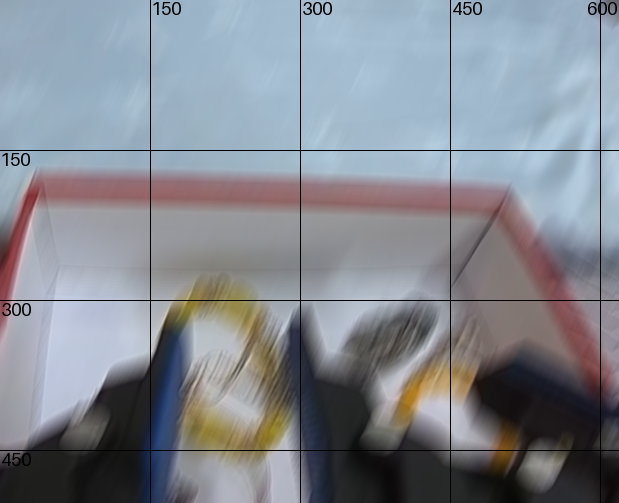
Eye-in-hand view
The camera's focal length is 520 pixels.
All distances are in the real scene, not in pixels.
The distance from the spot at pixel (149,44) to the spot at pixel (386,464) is 12.9 inches.
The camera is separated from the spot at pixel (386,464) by 3.0 inches.
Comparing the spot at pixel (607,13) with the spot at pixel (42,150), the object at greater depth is the spot at pixel (607,13).
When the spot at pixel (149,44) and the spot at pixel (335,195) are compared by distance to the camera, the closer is the spot at pixel (335,195).
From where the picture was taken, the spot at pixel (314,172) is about 11.1 inches away.
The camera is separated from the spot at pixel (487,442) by 9.1 inches.
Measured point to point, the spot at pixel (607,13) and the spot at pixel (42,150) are 44.2 inches apart.
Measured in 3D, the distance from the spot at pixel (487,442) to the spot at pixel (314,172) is 6.7 inches.
